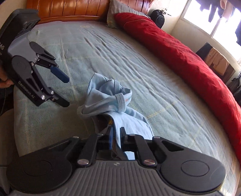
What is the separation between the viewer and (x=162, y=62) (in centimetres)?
66.4

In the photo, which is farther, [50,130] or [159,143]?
[50,130]

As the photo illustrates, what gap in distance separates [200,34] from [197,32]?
80mm

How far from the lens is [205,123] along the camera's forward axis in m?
0.404

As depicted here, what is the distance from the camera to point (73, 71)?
13.84 inches

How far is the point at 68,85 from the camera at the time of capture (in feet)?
1.006

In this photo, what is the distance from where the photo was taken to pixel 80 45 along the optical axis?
48.0 cm

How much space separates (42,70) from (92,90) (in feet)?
0.854

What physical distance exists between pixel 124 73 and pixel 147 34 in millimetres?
522

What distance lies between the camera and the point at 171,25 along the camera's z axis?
177.1 centimetres

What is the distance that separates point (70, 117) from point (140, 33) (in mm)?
818

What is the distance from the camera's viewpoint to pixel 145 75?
1.576 feet

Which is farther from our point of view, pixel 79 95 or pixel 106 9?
pixel 106 9

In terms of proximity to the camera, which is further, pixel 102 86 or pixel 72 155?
pixel 102 86

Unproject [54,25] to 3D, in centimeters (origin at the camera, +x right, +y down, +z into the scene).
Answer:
(-49.0, -61.6, 62.7)

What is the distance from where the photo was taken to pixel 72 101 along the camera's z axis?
11.00 inches

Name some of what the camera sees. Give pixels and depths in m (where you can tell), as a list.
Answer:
- wooden headboard (72, 9)
- grey pillow (120, 10): 0.894 m
- sunlit window (213, 19)

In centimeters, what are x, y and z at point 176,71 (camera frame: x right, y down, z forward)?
(37.7, -20.2, 61.4)
